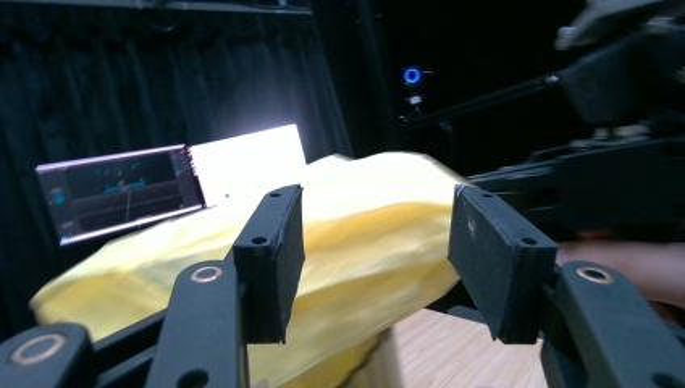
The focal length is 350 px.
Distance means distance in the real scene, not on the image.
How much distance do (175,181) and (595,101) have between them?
1.86m

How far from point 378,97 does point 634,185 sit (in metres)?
1.53

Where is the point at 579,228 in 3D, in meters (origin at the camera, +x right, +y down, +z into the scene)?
(0.090, 0.013, 0.134)

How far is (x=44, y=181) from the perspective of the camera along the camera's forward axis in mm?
1457

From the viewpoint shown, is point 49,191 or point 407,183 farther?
point 49,191

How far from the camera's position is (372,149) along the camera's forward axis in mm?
1596

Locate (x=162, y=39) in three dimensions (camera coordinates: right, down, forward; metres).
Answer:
(-1.016, -0.874, 1.954)

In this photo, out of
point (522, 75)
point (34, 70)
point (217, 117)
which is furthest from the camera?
point (217, 117)

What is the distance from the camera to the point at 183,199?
5.783 feet

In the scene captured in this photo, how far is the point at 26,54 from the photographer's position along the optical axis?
1631 millimetres

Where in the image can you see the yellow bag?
(364, 235)

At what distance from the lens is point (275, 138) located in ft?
6.66

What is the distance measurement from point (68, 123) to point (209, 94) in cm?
71.2

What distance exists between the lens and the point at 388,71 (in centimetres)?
155.9

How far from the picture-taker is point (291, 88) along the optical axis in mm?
2408

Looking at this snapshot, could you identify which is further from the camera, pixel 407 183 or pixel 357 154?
pixel 357 154

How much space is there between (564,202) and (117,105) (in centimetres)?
216.3

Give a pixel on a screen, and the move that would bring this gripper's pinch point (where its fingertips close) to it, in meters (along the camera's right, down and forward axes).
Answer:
[246, 159], offset (-0.548, -0.208, 1.830)

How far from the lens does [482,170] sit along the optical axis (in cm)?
136.7
